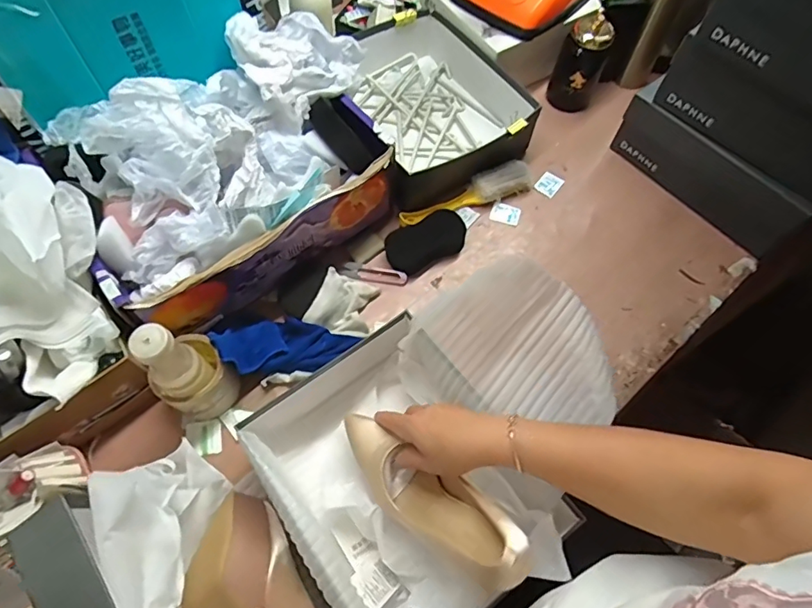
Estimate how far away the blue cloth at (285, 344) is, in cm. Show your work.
Opposite edges: (215, 348), (361, 339)
Actual size parallel to the image plane ~ 19.4 cm
Apparent size = sqrt((361 - 215)**2 + (348 - 339)**2) = 146 px
Focal length ~ 510 px
Depth = focal length * actual size / apparent size = 510 * 19.4 / 146 = 67.8 cm
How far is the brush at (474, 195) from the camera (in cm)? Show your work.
Opposite edges: (399, 218), (529, 171)
Actual size parallel to the image plane ~ 22.0 cm
Apparent size = sqrt((529 - 399)**2 + (218 - 171)**2) = 138 px
Depth = focal length * actual size / apparent size = 510 * 22.0 / 138 = 81.3 cm
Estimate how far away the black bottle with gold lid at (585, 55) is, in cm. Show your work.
Opposite edges: (600, 10), (561, 111)
Actual size parallel to the image plane ~ 18.2 cm
Apparent size = sqrt((600 - 561)**2 + (111 - 10)**2) = 108 px
Depth = focal length * actual size / apparent size = 510 * 18.2 / 108 = 85.9 cm
